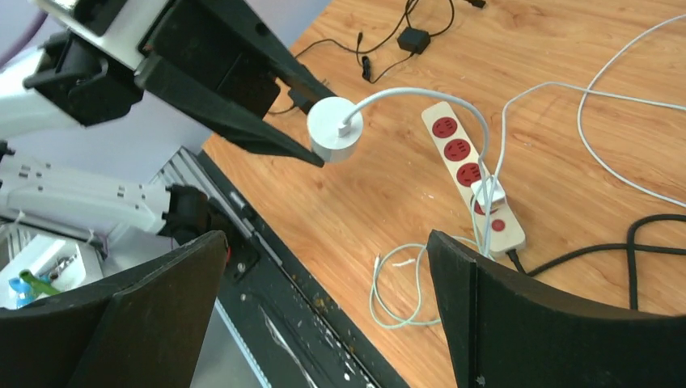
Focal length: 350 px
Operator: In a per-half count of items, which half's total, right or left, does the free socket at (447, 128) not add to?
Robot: left
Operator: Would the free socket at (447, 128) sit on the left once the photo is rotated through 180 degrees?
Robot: yes
